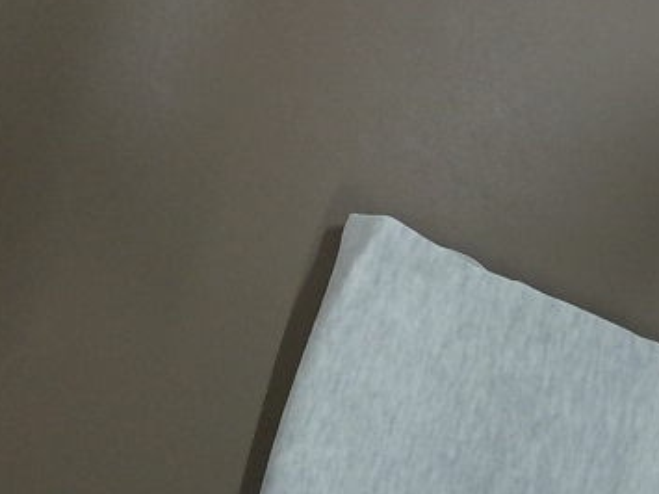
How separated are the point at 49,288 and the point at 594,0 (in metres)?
0.263

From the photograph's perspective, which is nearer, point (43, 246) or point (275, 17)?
point (43, 246)

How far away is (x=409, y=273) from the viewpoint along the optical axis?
29.8 cm

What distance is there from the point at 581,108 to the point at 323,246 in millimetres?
137

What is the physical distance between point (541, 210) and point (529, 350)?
5.7 centimetres

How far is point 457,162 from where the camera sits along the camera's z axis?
328 mm

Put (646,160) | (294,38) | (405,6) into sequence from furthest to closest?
(646,160)
(405,6)
(294,38)

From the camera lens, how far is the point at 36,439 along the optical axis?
0.250 m

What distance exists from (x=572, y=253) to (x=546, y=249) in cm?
1.2

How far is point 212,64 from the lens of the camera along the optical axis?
298mm

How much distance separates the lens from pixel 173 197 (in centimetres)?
28.2

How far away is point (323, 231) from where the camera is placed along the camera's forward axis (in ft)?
0.983

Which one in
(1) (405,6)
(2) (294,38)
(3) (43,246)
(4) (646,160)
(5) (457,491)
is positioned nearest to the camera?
(3) (43,246)

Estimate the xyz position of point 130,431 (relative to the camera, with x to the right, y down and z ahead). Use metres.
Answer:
(-0.058, 0.054, 0.260)

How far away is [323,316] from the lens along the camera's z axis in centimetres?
28.5

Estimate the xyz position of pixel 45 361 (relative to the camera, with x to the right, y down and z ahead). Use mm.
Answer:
(-82, 33, 256)

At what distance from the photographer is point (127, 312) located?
10.54 inches

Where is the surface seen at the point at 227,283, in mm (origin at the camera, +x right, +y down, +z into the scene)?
(-33, 12, 282)

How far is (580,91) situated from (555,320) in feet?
0.339

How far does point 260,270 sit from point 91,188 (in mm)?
59

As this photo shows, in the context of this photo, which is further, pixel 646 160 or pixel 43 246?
pixel 646 160

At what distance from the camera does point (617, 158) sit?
36.0 cm
